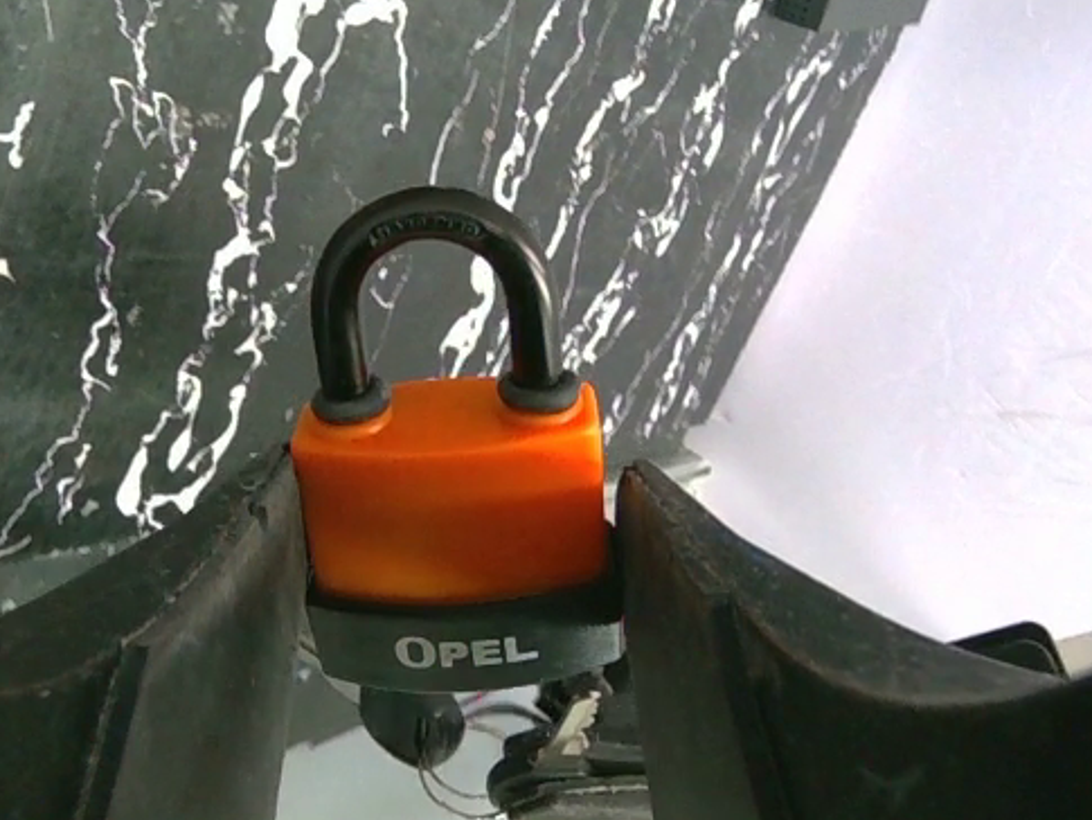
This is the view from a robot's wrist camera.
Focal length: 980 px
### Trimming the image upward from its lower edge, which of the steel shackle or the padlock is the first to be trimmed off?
the padlock

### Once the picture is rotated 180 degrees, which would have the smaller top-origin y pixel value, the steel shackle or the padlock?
the padlock

